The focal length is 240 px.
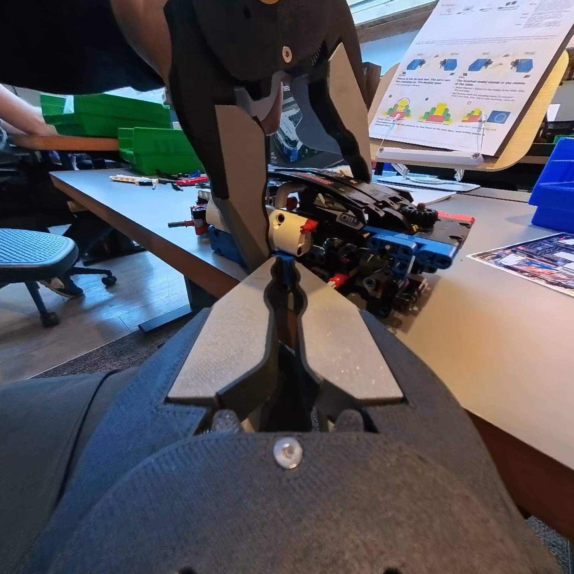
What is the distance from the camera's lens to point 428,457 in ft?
0.172

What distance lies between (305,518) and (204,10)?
0.521 ft

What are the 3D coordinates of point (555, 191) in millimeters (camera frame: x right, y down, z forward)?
(327, -116, 293)

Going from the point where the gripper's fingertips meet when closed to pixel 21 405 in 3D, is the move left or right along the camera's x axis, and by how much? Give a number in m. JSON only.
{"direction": "left", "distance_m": 0.214}

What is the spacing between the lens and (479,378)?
0.355 ft

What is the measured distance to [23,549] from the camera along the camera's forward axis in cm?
12.8

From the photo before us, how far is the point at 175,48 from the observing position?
0.096 metres

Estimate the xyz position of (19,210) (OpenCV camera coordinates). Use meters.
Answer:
(-1.100, -0.313, 0.991)

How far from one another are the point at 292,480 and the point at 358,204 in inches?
4.95

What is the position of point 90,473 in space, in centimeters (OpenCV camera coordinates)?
(-4.0, 3.8, 5.0)

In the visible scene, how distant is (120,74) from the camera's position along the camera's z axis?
0.152 metres

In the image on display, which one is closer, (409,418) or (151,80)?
(409,418)

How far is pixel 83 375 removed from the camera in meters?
0.235

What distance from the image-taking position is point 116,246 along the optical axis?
5.747ft

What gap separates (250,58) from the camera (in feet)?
0.352

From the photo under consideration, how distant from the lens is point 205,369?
71mm

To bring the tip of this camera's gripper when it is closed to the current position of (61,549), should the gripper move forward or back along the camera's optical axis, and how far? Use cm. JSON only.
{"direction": "back", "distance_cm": 11.2}

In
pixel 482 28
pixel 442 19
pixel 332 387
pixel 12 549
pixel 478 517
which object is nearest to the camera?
pixel 478 517

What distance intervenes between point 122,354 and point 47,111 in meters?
0.839

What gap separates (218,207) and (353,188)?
83 millimetres

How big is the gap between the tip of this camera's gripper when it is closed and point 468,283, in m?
0.144

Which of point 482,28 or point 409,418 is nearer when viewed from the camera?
point 409,418

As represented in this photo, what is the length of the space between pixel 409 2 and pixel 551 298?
25.114 feet

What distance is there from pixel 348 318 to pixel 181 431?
6.4cm

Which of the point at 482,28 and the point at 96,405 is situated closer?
the point at 96,405

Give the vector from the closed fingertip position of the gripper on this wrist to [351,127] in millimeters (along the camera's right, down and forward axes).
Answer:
(43, -92, 7)

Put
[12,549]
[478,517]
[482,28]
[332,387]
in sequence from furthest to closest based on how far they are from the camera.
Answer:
[482,28], [12,549], [332,387], [478,517]
